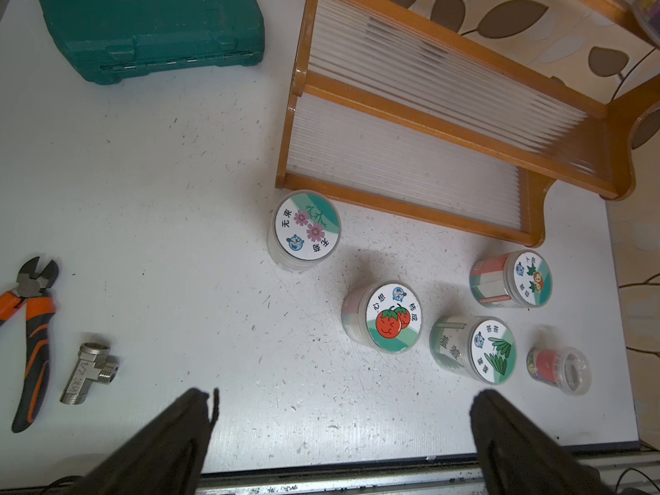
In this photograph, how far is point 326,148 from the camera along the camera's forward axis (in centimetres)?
44.4

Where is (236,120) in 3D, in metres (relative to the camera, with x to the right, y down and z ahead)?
(-0.136, -0.174, 0.412)

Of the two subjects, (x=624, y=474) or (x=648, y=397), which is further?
(x=648, y=397)

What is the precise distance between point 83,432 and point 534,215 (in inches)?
28.48

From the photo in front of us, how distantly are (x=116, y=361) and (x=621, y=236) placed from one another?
1.033m

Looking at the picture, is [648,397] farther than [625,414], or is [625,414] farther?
[648,397]

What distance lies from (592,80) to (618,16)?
22.80 inches

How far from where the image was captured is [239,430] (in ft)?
1.123

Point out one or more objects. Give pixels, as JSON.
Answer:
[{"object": "flower-lidded clear jar", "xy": [306, 230]}]

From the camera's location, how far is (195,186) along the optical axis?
0.380 metres

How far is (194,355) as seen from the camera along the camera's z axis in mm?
344

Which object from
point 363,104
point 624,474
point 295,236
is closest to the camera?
point 363,104

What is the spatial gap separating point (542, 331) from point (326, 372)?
0.419 metres

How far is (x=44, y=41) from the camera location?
363mm

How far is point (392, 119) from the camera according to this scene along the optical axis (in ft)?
0.957

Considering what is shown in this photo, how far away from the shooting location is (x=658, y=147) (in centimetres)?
61.2

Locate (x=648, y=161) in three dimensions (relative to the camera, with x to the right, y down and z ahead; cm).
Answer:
(76.7, -19.6, 62.7)

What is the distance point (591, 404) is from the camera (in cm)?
50.0
